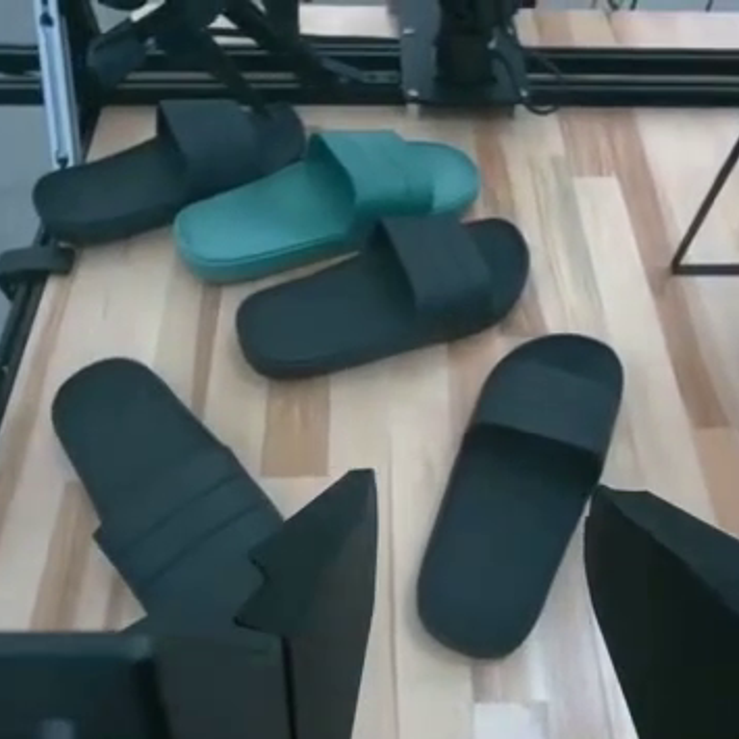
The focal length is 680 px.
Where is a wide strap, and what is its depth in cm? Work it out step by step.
Location: (542, 402)
Edges: (483, 389), (612, 423)
Apparent size = sqrt((612 - 483)^2 + (423 - 389)^2) = 133 px
True size: about 8.6 cm
Depth = focal length * true size / apparent size = 680 * 8.6 / 133 = 44.0 cm
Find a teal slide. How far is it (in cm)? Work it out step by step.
Location: (292, 219)
Edges: (178, 249), (455, 148)
Apparent size = sqrt((455 - 178)^2 + (249 - 148)^2) = 295 px
True size: about 25.7 cm
Depth = focal length * true size / apparent size = 680 * 25.7 / 295 = 59.2 cm
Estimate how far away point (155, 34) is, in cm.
42.1
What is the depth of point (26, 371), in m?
0.500
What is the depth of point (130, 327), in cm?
52.5
